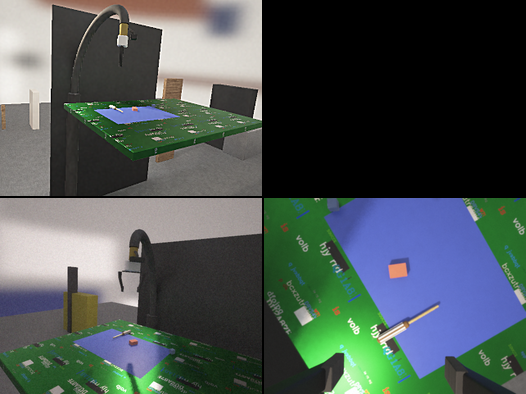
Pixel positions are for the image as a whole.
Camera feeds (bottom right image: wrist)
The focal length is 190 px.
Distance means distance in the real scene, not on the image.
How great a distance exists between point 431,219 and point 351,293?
22.4cm

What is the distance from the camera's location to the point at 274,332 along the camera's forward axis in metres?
0.73

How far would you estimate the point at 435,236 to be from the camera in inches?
15.06

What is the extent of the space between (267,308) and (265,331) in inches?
4.80

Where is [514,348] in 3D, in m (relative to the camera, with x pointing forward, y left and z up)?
(0.392, -0.250, -0.110)

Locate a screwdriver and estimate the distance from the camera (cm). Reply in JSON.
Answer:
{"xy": [401, 327], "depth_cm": 37.2}

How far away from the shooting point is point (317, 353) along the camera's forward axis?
1.273 feet

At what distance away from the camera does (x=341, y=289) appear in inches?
15.13

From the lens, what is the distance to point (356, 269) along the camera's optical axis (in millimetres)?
383

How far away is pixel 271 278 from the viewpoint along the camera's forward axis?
0.38 metres

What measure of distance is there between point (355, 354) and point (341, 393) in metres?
0.09

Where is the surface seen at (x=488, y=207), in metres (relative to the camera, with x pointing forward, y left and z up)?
(0.382, -0.192, 0.182)

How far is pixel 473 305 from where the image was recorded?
38.8cm

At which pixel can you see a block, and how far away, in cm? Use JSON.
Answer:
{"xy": [398, 270], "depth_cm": 36.8}

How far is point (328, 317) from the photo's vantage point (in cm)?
38.6

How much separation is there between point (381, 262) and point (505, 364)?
33.8 cm
